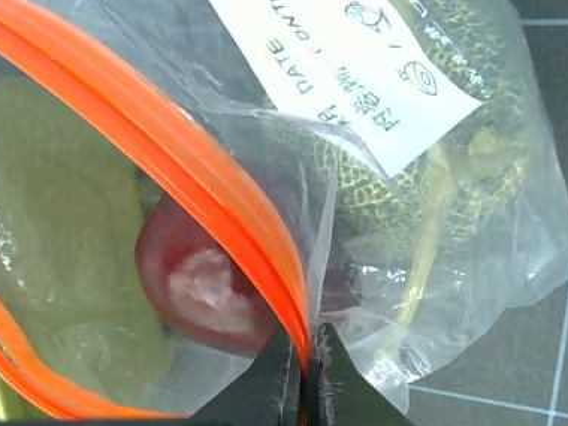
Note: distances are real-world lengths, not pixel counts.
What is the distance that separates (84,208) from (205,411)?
0.149 meters

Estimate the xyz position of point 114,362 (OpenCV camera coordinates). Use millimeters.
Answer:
(-61, 54, 210)

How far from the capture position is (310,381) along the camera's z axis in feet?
0.341

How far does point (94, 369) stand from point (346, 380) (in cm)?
13.2

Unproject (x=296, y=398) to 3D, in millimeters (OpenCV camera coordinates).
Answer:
(2, 30, 94)

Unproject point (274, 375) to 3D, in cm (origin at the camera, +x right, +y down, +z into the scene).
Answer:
(-0.2, 2.9, 10.1)

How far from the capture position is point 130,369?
210mm

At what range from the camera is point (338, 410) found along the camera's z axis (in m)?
0.086

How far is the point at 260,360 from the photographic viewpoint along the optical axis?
110mm

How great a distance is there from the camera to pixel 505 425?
343 millimetres

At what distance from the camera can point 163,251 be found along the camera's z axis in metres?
0.220

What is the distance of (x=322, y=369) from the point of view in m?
0.106

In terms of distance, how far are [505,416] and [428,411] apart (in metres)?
0.048

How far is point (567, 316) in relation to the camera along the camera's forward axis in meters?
0.316

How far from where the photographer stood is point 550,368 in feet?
1.067
